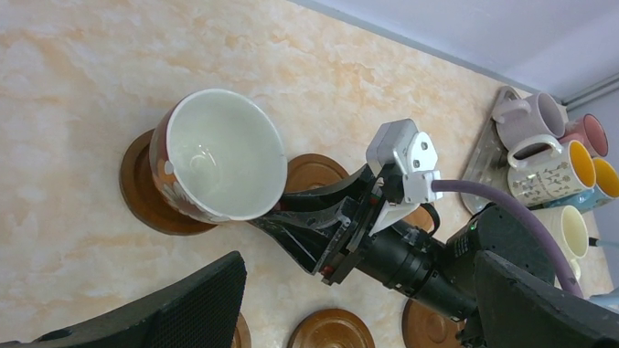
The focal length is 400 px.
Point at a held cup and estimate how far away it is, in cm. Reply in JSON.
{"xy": [215, 155], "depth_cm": 38.2}
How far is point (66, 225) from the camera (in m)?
0.32
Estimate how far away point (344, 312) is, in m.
0.44
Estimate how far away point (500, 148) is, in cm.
74.5
